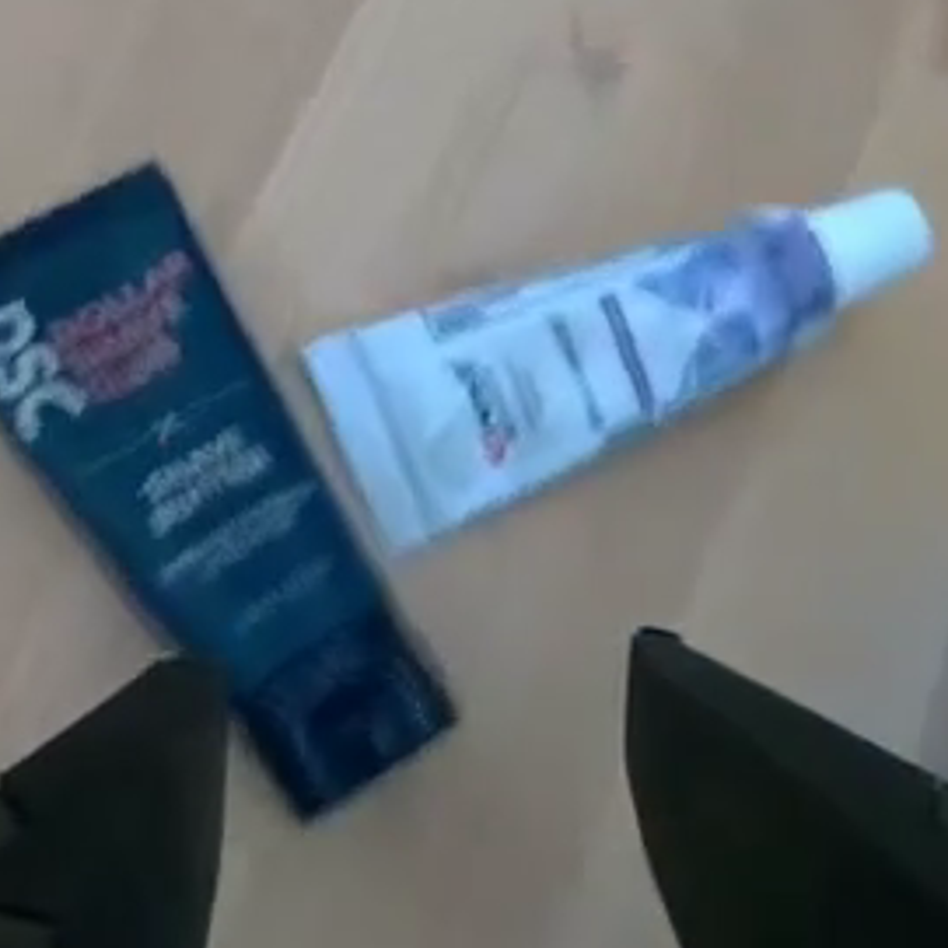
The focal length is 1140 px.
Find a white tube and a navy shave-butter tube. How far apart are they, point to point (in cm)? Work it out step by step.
White tube: pixel (487, 386), depth ≈ 17.8 cm
Navy shave-butter tube: pixel (82, 323), depth ≈ 17.0 cm
Offset across the image ≈ 6.3 cm
Depth offset = 17.8 − 17.0 = 0.8 cm
Straight-line distance = √(offset across the image² + depth offset²) = √(6.3² + 0.8²) = 6.4 cm
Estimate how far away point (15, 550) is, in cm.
17.3
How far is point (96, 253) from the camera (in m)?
0.173
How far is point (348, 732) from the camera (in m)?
0.163
